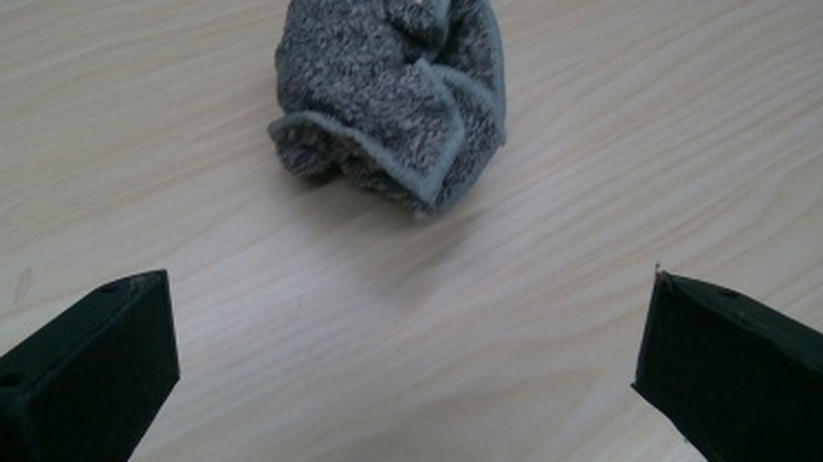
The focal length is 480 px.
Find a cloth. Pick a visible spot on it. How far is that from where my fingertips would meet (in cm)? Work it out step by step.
Where the fingertips would meet: at (403, 296), depth ≈ 11.4 cm
Cloth: at (392, 97), depth ≈ 17.2 cm
Forward = object depth − fingertip depth = 17.2 − 11.4 = 5.8 cm
Right of the fingertips ≈ 0.1 cm
Down from the fingertips ≈ -6.7 cm
Distance = √(forward² + right² + down²) = √(5.8² + 0.1² + (-6.7)²) = 8.9 cm
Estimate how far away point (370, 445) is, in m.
0.17
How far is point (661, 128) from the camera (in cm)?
23.9
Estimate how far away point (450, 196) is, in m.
0.19
